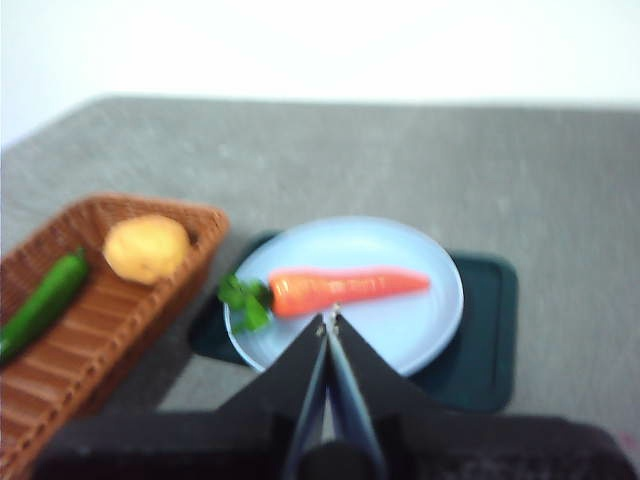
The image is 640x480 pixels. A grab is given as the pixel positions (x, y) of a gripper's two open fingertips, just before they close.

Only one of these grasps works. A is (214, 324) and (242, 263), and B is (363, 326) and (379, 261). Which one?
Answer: B

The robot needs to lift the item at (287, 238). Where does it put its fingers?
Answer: [[343, 329], [349, 265]]

